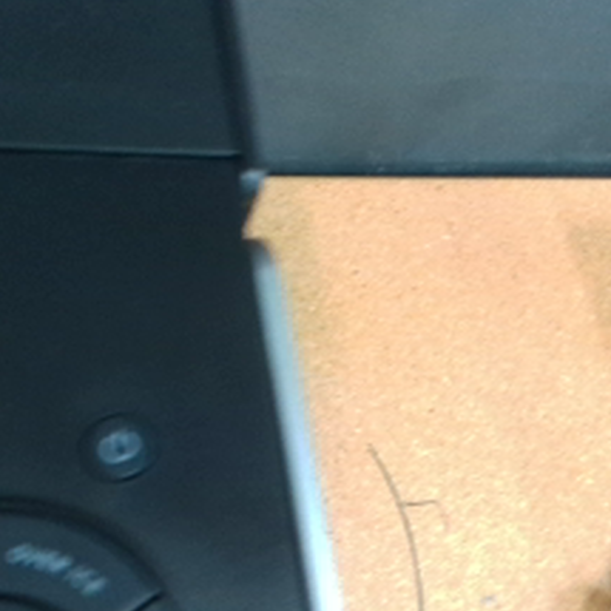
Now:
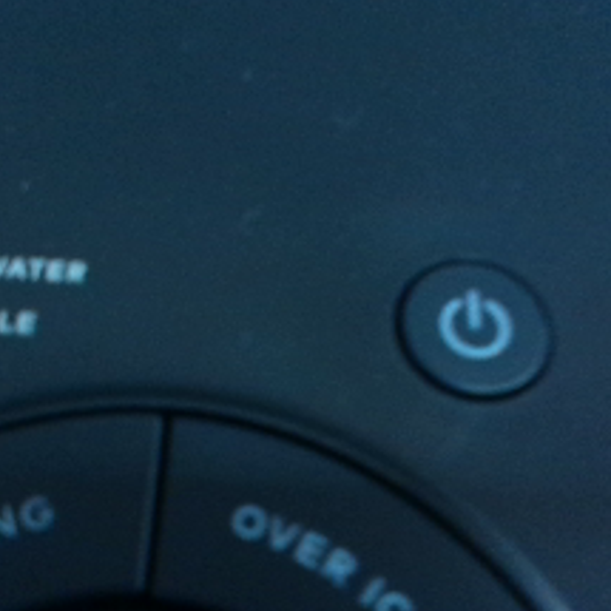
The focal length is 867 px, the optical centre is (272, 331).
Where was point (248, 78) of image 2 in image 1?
[1, 331]
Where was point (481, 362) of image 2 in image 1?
[123, 463]
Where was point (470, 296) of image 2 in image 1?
[116, 432]
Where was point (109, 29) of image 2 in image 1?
out of view
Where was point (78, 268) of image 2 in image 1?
out of view
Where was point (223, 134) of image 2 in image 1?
out of view
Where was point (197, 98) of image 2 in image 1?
out of view
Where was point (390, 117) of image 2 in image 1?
[76, 345]
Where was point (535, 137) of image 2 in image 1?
[147, 347]
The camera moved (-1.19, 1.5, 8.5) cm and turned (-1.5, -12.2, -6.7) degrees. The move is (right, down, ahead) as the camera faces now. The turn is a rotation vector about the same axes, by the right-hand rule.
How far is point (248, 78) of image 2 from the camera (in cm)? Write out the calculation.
In image 1: (1, 331)
Lens distortion: small
Without the rotation = (1, 331) rotated by (1.5, 12.2, 6.7) degrees = (196, 289)
Parallax in y = 289 − 78 = 211 px
Pixels from centre = 289 − 331 = -42 px
Depth = (focal length × move down − pixels from centre × move ahead) / parallax = (867 × 1.5 − (-42) × 8.5) / 211 = (1300.5 − (-357)) / 211 = 1657.5 / 211 = 7.9 cm
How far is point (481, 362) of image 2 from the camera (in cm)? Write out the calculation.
In image 1: (123, 463)
Lens distortion: small
Without the rotation = (123, 463) rotated by (1.5, 12.2, 6.7) degrees = (296, 431)
Parallax in x = 296 − 481 = -185 px
Pixels from centre = 296 − 272 = 24 px
Depth = (focal length × move right − pixels from centre × move ahead) / parallax = (867 × (-1.19) − 24 × 8.5) / (-185) = (-1031.73 − 204) / (-185) = -1235.73 / (-185) = 6.7 cm
